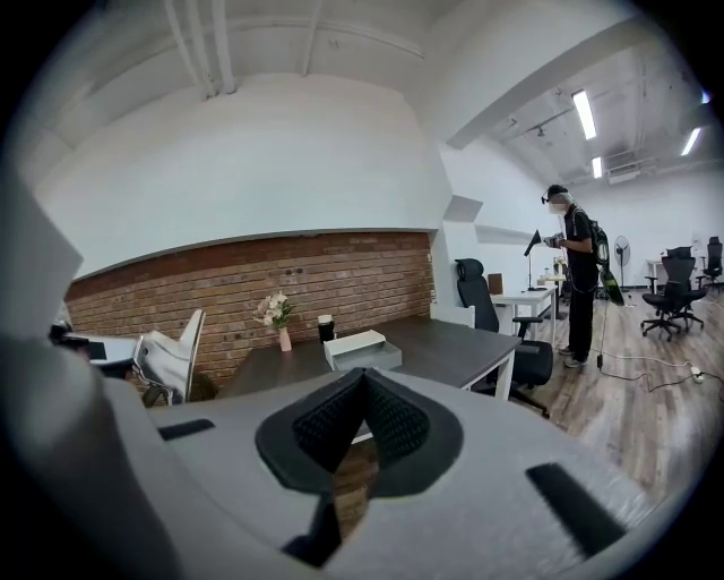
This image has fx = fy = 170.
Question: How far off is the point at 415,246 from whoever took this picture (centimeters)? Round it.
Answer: 135 cm

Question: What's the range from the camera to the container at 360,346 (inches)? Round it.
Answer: 26 in

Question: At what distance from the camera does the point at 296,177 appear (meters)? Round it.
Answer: 0.92 m

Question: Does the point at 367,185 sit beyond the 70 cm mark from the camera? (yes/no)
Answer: Yes

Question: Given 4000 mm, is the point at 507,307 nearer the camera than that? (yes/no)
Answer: Yes

